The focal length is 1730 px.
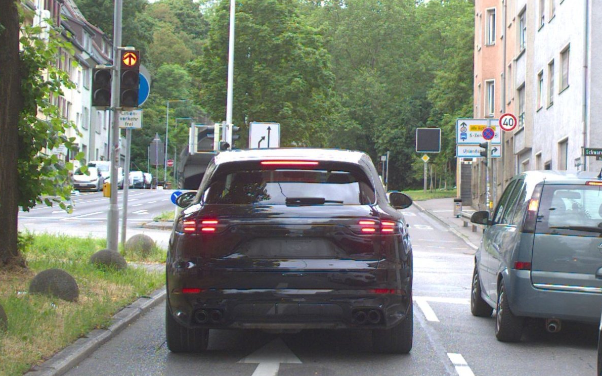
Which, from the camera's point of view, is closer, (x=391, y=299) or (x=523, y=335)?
(x=391, y=299)

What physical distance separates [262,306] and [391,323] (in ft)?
3.33

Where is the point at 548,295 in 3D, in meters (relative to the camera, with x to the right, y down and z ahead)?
(2.17, 0.94, 15.15)

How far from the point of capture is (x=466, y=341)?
50.4ft

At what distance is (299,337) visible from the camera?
1381 cm

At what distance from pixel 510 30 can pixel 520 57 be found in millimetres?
4645

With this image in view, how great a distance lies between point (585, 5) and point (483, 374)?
125ft

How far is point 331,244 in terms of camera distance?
1316 cm

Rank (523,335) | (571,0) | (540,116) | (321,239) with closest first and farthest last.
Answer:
(321,239)
(523,335)
(571,0)
(540,116)

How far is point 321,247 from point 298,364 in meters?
0.96

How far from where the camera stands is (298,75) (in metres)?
70.5

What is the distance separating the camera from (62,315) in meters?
15.1

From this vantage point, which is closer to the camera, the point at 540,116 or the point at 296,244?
the point at 296,244

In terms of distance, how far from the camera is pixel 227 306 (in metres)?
13.2

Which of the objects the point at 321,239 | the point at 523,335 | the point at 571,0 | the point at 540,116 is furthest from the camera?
the point at 540,116

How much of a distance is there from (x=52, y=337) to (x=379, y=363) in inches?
101

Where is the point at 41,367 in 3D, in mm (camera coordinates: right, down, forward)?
(-1806, 1241, 12113)

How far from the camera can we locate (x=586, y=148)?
48.7 meters

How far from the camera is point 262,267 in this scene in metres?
13.2

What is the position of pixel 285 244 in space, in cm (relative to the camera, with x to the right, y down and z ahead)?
(-12, 43, 1322)

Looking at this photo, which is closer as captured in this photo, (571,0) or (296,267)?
(296,267)

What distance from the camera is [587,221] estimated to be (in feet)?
50.7

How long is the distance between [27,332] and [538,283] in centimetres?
458
